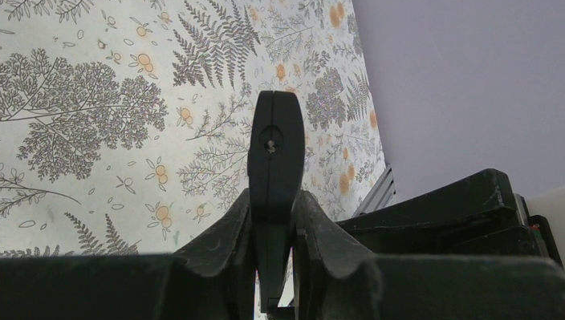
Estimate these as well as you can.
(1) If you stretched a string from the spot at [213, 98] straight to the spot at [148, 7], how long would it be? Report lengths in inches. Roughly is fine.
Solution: 4 inches
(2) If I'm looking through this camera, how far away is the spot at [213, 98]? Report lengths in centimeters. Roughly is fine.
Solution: 36 centimeters
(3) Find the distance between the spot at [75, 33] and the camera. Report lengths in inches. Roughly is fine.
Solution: 10 inches
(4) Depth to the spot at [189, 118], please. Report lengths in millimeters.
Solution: 330 millimeters
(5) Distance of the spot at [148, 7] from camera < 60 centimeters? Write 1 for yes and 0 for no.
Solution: 1
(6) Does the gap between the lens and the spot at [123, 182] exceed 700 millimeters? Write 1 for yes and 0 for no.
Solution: 0
